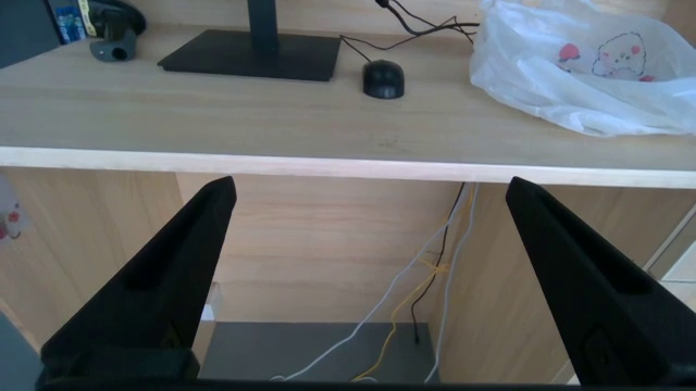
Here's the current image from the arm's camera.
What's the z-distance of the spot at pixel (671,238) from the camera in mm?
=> 400 millimetres
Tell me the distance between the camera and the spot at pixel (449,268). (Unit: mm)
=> 1013 millimetres
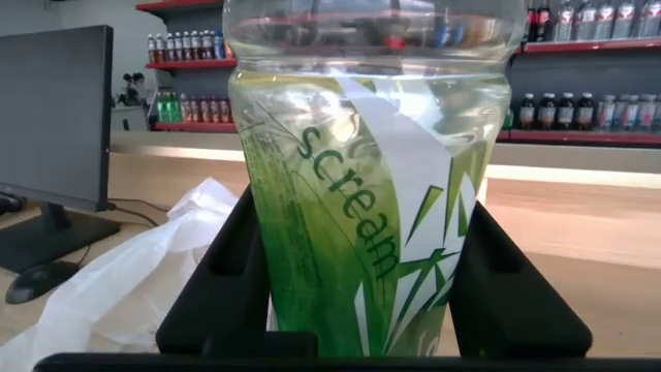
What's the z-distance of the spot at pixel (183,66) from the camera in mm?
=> 1999 millimetres
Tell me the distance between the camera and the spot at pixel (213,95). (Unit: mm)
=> 2202 millimetres
